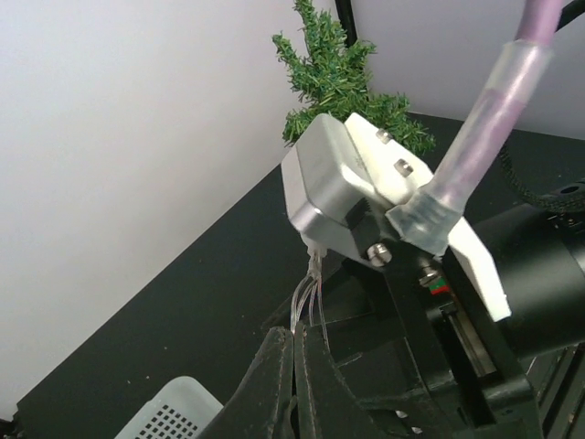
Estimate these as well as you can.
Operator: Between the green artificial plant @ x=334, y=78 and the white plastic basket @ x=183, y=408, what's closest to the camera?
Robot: The green artificial plant
